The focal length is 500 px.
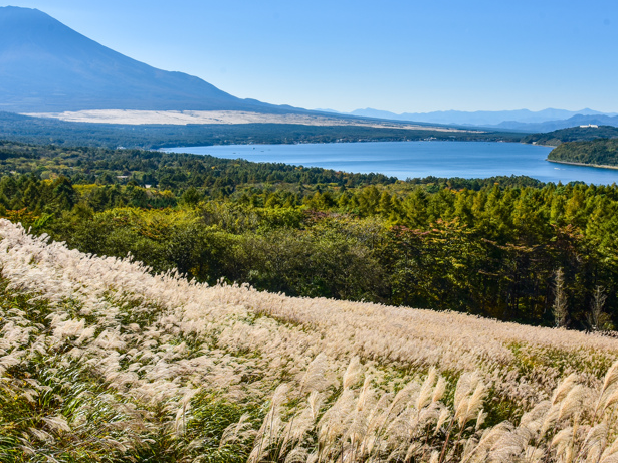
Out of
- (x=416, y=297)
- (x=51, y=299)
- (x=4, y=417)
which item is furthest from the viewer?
(x=416, y=297)

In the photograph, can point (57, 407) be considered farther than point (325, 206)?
No

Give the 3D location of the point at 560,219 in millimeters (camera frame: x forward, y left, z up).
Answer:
(37296, -19119, 926)

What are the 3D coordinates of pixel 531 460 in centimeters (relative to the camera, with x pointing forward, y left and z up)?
(284, -124, -127)

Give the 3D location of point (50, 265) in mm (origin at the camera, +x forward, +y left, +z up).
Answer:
(6587, 3286, -423)

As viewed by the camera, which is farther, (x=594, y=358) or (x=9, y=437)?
(x=594, y=358)

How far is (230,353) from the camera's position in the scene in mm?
5238

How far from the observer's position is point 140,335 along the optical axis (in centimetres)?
496

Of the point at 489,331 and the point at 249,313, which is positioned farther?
the point at 489,331

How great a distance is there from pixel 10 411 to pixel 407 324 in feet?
24.2

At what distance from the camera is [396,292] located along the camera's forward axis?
34.4 m

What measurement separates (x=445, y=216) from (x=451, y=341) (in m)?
30.2

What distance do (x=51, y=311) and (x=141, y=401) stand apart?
7.91 ft

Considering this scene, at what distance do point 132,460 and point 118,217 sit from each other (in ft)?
113

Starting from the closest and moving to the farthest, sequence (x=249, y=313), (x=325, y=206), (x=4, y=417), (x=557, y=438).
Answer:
(x=557, y=438) < (x=4, y=417) < (x=249, y=313) < (x=325, y=206)

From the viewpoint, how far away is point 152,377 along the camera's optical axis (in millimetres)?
3775

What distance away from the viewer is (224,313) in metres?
7.14

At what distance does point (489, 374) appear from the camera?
19.2ft

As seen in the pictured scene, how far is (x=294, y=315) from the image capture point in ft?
28.1

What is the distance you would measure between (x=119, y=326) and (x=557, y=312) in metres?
29.7

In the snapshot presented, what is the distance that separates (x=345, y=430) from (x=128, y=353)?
7.31 feet

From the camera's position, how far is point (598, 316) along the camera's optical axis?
29.8m

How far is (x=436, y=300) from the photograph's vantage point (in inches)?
1373
